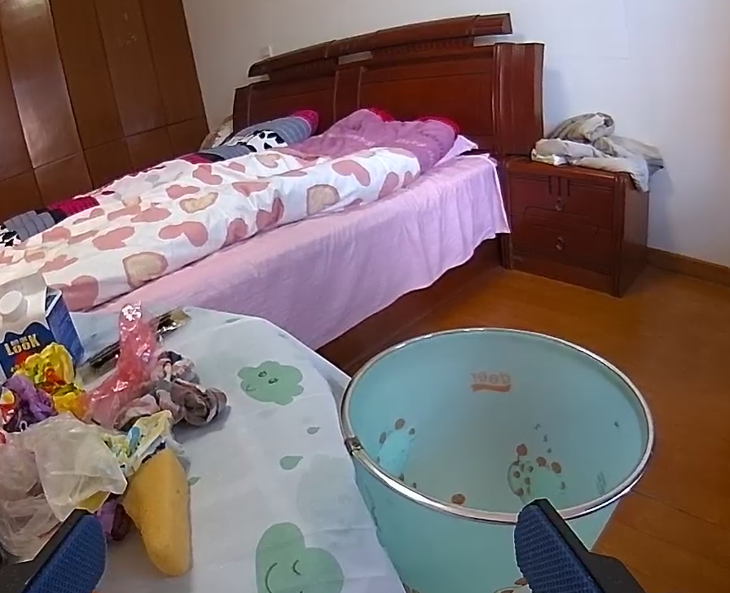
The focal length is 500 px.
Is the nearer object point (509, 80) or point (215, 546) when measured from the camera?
point (215, 546)

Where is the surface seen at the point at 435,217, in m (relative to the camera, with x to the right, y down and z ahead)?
(0.241, -0.269, 1.693)

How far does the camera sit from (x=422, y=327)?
1697 millimetres

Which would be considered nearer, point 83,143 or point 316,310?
point 316,310

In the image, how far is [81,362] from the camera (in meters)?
0.460

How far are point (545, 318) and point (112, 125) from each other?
319.2 cm

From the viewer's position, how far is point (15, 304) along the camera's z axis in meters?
0.398

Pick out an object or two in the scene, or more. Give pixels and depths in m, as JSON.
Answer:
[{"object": "light blue bucket", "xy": [499, 435], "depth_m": 0.460}, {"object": "nightstand", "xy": [577, 225], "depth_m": 1.803}, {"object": "yellow sponge", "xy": [164, 509], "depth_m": 0.224}]

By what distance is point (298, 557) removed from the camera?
22.1cm

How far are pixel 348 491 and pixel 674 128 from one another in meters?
2.099

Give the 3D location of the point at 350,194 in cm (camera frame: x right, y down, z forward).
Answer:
(-3.8, -30.5, 148.1)

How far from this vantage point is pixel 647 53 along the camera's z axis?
1644 millimetres

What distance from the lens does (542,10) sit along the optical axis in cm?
186.4

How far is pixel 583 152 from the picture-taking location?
173.4 cm

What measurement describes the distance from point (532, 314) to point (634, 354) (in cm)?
40.8

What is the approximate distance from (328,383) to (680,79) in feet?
6.631

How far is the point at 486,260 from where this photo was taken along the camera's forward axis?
2.049 m

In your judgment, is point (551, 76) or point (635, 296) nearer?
point (635, 296)
